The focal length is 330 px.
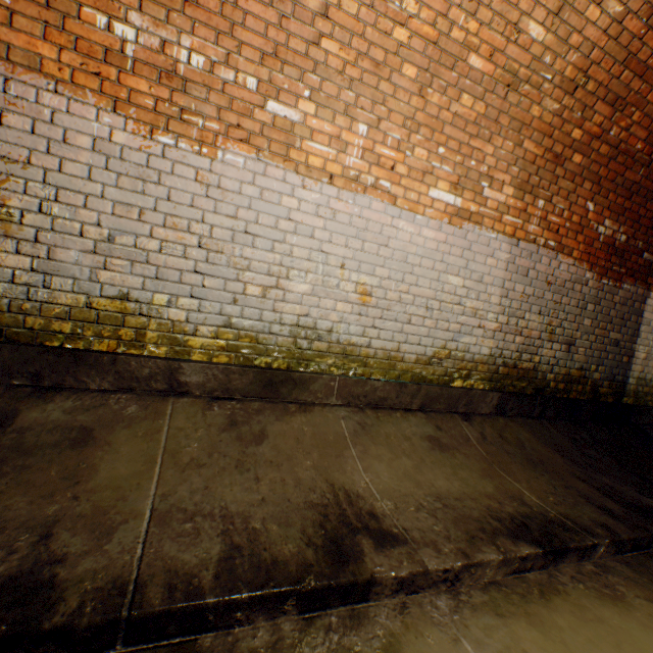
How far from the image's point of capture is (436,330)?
3240 millimetres

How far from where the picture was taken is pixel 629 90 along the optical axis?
328 cm

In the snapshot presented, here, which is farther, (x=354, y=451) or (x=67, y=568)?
(x=354, y=451)

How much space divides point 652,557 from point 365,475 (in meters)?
1.94

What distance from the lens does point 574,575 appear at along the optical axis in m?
1.83

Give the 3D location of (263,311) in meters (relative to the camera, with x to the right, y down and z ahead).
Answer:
(-0.50, -0.12, 2.62)

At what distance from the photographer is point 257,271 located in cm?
257

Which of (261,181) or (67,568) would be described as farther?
(261,181)

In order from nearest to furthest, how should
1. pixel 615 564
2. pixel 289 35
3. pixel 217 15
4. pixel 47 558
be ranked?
pixel 47 558 < pixel 615 564 < pixel 217 15 < pixel 289 35

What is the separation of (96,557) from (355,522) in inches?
45.5

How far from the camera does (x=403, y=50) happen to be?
265cm

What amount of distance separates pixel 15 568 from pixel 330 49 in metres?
3.45

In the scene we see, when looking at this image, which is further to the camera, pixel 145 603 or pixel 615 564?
pixel 615 564

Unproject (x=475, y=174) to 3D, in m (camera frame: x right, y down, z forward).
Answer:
(1.46, -1.48, 3.18)

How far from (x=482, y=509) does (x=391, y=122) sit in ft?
9.95

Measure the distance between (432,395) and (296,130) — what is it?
261 centimetres

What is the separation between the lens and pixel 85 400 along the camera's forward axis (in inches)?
79.0

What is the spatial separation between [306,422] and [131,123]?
7.83 ft

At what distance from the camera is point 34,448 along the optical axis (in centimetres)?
168

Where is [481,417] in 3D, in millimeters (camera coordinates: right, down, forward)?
(1540, 910, 3252)

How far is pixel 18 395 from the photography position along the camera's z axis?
6.23ft

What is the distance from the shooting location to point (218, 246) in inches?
96.4

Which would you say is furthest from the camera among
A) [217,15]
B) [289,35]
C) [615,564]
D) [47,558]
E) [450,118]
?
[450,118]
